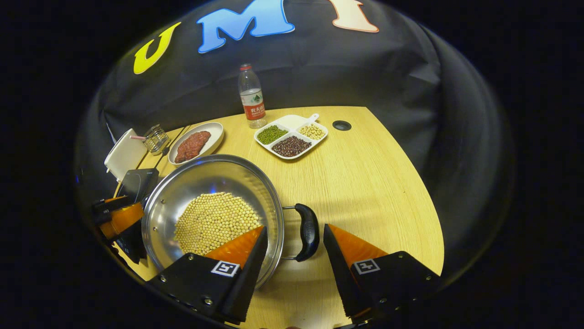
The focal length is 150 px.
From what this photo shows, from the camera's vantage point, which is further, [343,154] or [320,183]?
[343,154]

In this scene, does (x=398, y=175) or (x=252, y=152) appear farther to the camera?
(x=252, y=152)

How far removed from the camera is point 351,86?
416mm

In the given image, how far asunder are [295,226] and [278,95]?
1.572 ft

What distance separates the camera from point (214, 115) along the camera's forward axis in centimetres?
52.9

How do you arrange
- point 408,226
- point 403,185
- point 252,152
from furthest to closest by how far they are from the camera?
1. point 252,152
2. point 403,185
3. point 408,226

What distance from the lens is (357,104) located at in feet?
1.549

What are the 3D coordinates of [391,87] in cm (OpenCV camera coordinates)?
(37.0, -34.4, 37.4)

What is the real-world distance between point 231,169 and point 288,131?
0.200m

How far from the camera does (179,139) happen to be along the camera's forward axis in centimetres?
40.0

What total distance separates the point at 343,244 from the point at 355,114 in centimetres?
46.2

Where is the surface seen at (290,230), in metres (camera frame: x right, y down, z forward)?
(-0.004, 0.111, 0.211)

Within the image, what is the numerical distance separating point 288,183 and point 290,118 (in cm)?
24.3

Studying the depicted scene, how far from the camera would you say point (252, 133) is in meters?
0.417

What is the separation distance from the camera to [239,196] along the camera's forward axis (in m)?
0.250

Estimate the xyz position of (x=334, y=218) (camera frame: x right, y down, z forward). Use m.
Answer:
(0.067, 0.091, 0.215)

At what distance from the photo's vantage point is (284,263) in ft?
0.560

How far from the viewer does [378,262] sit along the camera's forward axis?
0.062 metres

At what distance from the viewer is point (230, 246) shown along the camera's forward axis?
0.098 meters

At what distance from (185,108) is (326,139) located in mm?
623

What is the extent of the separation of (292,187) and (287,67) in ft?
1.426

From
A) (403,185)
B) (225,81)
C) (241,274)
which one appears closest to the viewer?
(241,274)

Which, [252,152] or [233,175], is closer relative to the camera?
[233,175]
